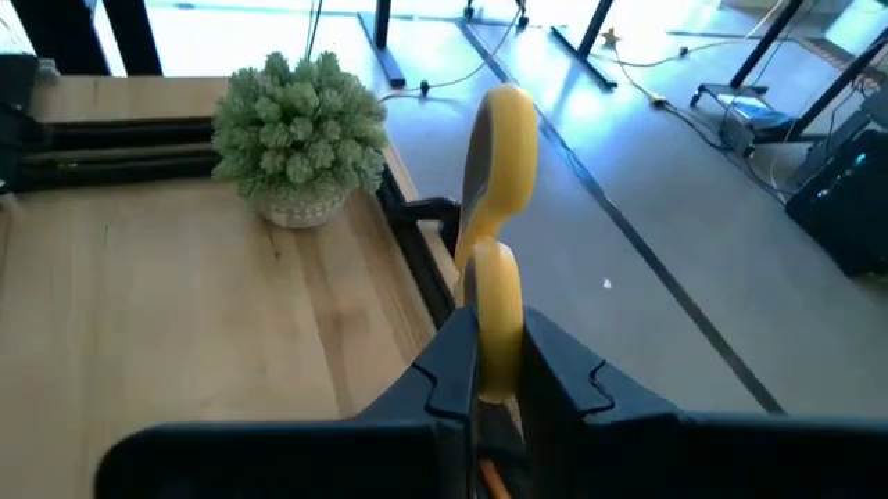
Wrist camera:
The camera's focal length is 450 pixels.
estimated depth of the plant at (x=297, y=122) (cm) = 34.2
the plant at (x=297, y=122) width (cm) = 13.3
